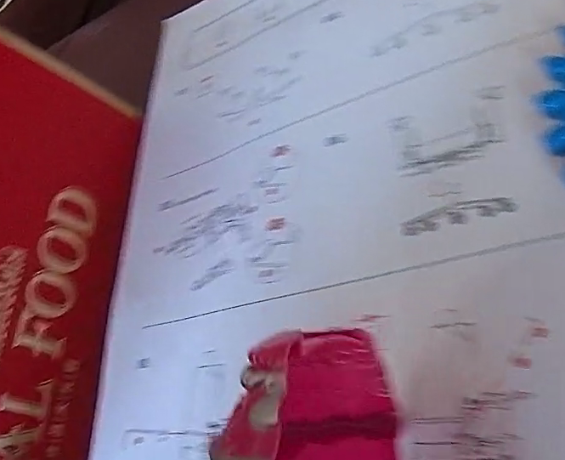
The spot at (x=15, y=89) has a depth from the camera of 16 in.
Given the spot at (x=403, y=70) and the spot at (x=115, y=141), the farther one from the lens is the spot at (x=115, y=141).
In the comparison between the spot at (x=106, y=42) and the spot at (x=459, y=343), the closer to the camera is the spot at (x=459, y=343).
The distance between the lens and the spot at (x=278, y=122) is 15 in.
The distance from the camera to the spot at (x=154, y=444) is 13 in.
The segment joining the spot at (x=154, y=444) and the spot at (x=459, y=343) has a length of 7 in.
